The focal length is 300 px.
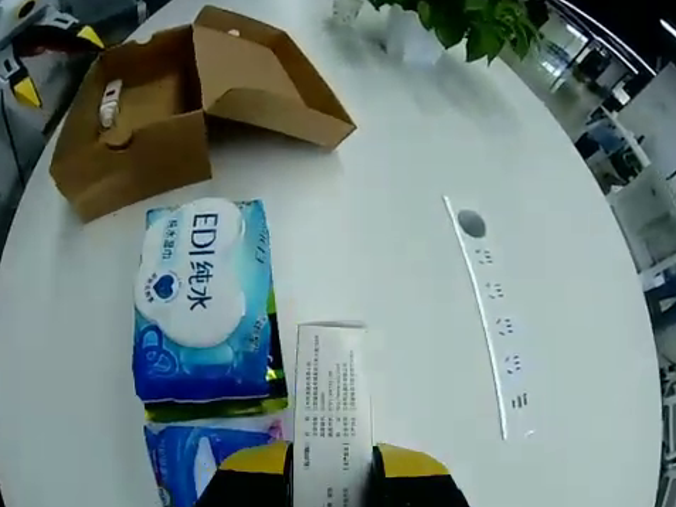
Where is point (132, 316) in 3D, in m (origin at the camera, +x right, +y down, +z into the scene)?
(-0.176, 0.046, 0.209)

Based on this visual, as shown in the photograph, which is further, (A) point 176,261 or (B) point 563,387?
(B) point 563,387

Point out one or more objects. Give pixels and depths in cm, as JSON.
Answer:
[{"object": "wipes pack", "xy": [201, 296], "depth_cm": 16.6}, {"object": "power strip", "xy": [495, 317], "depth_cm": 28.7}, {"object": "bench", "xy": [403, 197], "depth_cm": 33.2}, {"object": "open shoe box", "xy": [169, 105], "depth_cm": 33.6}, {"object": "white carton", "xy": [332, 468], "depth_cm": 7.8}]

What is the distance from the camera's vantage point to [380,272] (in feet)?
0.917

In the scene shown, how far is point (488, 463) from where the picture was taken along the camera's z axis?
0.211m

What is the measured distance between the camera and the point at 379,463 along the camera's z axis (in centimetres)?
8.0

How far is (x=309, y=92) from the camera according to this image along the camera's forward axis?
1.188 ft

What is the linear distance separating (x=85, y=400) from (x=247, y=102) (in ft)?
0.942

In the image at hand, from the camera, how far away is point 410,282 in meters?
0.282

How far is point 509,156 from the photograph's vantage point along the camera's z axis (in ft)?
1.494

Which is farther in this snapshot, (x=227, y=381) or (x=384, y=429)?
(x=384, y=429)

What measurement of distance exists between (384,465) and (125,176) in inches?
11.68

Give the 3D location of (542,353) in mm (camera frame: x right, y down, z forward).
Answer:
(245, 107, 283)

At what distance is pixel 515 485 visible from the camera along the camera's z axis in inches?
7.96

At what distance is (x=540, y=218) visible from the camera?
397 mm

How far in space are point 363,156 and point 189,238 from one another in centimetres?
23.5

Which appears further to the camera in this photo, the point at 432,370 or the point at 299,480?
the point at 432,370

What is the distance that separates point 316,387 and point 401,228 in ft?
0.781
